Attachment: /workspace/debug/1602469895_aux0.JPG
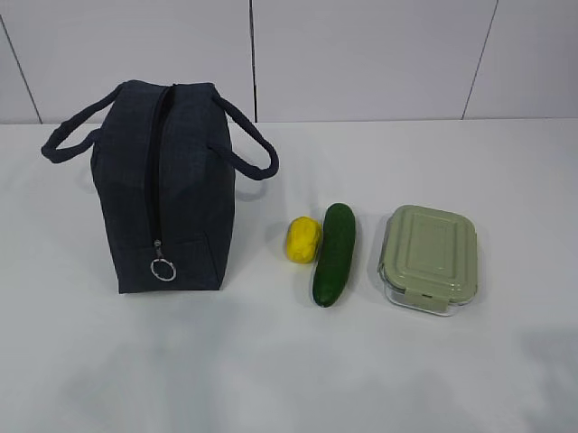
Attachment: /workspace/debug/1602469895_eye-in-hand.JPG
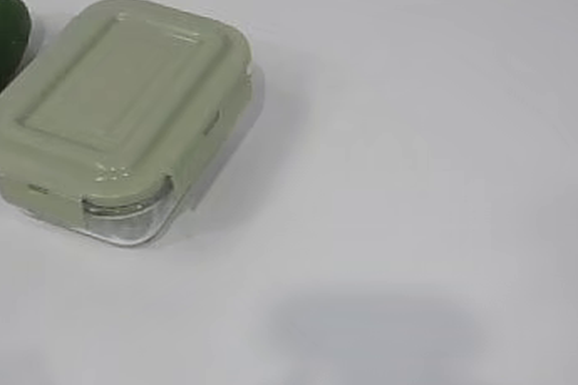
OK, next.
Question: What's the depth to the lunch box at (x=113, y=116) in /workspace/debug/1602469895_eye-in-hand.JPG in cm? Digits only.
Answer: 39.9

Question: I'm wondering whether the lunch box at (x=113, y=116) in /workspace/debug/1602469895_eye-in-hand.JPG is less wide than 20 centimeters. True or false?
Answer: True

